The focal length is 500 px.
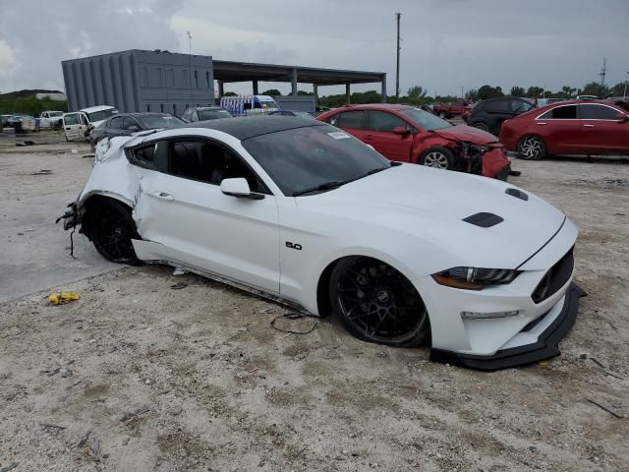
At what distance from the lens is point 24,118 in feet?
117

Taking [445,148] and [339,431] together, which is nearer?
[339,431]

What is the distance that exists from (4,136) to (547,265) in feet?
124

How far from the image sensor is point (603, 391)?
111 inches

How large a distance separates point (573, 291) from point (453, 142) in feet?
18.0

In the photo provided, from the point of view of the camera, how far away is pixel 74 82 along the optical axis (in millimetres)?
31484

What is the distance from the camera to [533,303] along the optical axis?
9.61ft

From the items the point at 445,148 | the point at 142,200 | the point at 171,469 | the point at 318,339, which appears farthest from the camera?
the point at 445,148

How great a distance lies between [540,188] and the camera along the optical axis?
9.02 m

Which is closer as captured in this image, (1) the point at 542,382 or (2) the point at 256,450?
(2) the point at 256,450

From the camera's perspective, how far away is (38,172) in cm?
1274

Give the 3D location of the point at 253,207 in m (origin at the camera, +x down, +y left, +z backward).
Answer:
(-0.21, 0.46, -3.75)

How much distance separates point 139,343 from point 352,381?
1590mm

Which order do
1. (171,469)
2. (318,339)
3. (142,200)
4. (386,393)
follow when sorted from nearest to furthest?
(171,469) < (386,393) < (318,339) < (142,200)

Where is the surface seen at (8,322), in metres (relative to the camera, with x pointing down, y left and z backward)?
(0.69, 2.47, -3.99)

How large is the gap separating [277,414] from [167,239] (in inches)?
89.9

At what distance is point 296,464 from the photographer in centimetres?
236

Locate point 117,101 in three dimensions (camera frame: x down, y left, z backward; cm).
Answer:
(-770, 1131, -2847)

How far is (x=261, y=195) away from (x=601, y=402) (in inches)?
99.2

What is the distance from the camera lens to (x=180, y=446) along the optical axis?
8.24ft

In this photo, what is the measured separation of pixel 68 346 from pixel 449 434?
267cm

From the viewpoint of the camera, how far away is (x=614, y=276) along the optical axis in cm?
452
